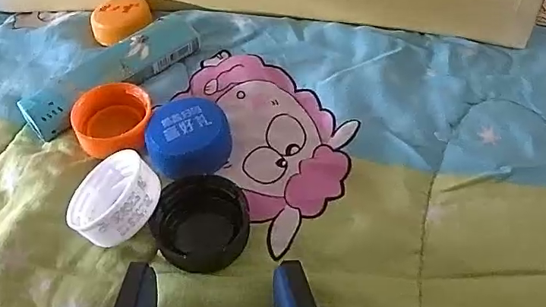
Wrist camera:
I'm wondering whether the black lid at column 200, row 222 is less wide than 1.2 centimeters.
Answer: no
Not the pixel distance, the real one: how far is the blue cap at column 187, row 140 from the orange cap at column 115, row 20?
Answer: approx. 90 millimeters
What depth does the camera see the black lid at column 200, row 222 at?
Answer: approx. 143 millimeters
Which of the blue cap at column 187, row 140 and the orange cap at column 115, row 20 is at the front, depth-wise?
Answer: the blue cap
